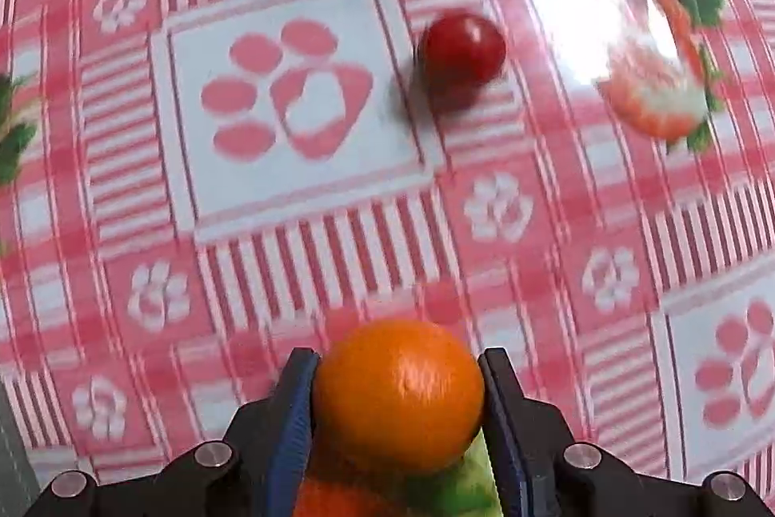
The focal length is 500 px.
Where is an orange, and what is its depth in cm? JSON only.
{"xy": [398, 393], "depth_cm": 9.5}
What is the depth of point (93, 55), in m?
0.124
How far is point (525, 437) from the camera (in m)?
0.084
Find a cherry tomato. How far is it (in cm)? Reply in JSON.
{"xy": [463, 53], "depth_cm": 12.3}
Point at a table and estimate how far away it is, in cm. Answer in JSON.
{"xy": [554, 248], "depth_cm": 13.2}
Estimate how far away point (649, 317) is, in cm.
13.4
